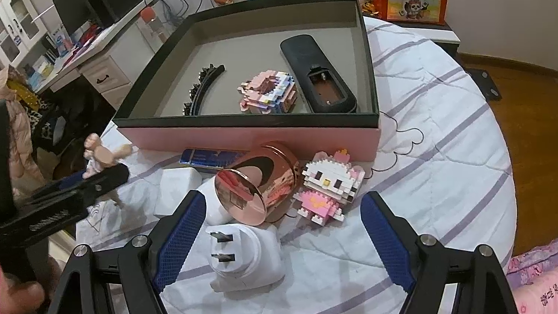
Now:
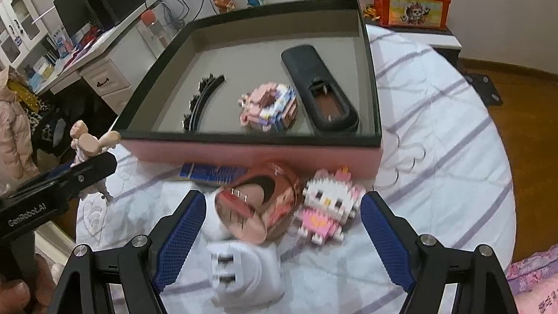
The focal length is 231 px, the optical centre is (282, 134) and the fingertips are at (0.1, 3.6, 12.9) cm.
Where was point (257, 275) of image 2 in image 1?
[256, 256]
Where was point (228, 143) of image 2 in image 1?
[228, 127]
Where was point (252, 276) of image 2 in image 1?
[252, 257]
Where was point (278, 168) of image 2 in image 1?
[277, 150]
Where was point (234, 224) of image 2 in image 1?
[234, 207]
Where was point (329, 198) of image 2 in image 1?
[329, 179]
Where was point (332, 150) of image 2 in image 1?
[331, 131]
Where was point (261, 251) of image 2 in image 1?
[260, 232]
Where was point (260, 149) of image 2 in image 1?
[260, 132]
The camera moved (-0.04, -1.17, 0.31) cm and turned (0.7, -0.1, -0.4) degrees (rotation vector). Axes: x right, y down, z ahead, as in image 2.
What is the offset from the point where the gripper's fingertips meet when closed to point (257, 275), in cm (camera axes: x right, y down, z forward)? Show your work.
Match in image 1: (256, 256)
Lens distortion: too large to triangulate
Depth ≈ 12.4 cm
Right of the camera ≈ -1.5 cm
Down from the camera ≈ 8.8 cm
From the fingertips = (right, down, depth) - fingertips = (-1.5, 8.8, 12.4) - (0.1, 3.6, 12.9) = (-1.6, 5.2, -0.5) cm
Would closing now pinch that exact spot? no
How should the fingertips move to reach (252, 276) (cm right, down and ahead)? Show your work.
Match in image 1: (252, 257)
Lens distortion: too large to triangulate
Depth ≈ 12.1 cm
Right of the camera ≈ -1.8 cm
Down from the camera ≈ 8.7 cm
From the fingertips = (right, down, depth) - fingertips = (-1.8, 8.7, 12.1) - (0.1, 3.6, 12.9) = (-1.9, 5.1, -0.8) cm
Would closing now pinch that exact spot? no
